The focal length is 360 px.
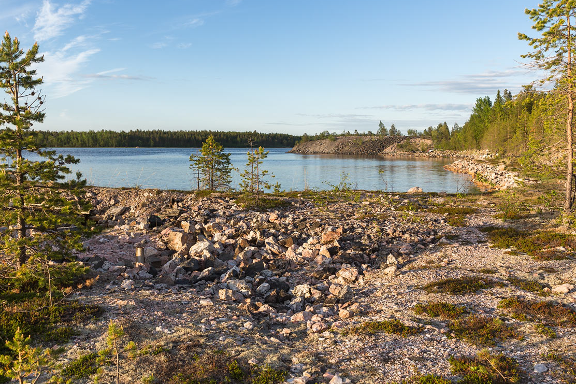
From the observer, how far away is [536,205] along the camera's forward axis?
90.8 feet

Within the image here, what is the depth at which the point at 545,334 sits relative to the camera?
1041cm

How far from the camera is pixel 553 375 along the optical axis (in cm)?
853

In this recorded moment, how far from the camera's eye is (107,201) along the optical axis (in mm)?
32167

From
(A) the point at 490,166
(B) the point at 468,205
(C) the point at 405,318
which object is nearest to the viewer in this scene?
(C) the point at 405,318

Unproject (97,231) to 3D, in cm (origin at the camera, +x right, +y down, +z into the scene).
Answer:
(-739, 155, 1311)

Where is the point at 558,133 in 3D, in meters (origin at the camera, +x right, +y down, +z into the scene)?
(14.10, -3.15, 20.81)

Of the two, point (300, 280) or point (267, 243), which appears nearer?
point (300, 280)

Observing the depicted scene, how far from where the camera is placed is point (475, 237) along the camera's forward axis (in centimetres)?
2168

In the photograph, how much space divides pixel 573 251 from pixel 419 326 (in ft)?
37.5

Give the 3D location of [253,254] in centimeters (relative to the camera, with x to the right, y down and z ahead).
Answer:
(-181, 311, 1796)

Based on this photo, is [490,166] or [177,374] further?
[490,166]

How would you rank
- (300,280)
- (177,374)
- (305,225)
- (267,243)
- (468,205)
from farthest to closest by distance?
(468,205)
(305,225)
(267,243)
(300,280)
(177,374)

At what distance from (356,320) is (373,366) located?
8.82 feet

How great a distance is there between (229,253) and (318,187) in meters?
27.6

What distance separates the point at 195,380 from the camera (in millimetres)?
7622

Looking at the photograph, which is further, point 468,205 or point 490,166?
point 490,166

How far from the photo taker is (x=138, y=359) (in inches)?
324

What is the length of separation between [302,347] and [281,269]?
6.90 metres

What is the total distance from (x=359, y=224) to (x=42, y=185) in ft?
59.4

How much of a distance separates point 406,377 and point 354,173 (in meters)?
67.1

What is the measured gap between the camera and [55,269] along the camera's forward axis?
11022 millimetres

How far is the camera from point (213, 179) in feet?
121
